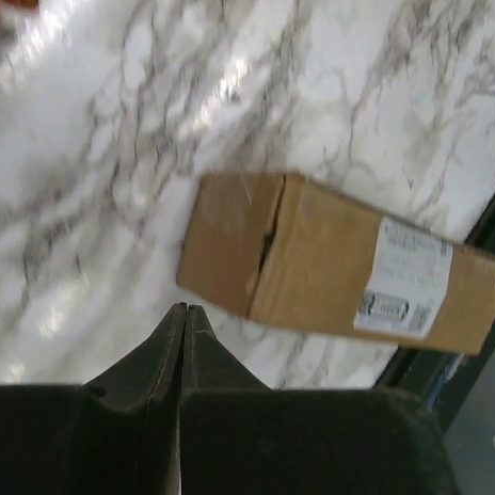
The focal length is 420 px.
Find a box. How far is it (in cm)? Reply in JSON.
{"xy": [283, 251], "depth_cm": 19.3}
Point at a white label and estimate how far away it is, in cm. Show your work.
Pixel: (406, 288)
Opposite edges: (392, 334), (421, 231)
Apparent span = sqrt((421 - 392)**2 + (334 - 231)**2) = 107 px
Actual span ~ 6.4 cm
Distance from the camera = focal length * actual span / apparent span = 420 * 6.4 / 107 = 25.1 cm
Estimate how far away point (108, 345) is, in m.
0.24
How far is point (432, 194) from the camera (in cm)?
36.4
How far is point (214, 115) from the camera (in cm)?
24.4
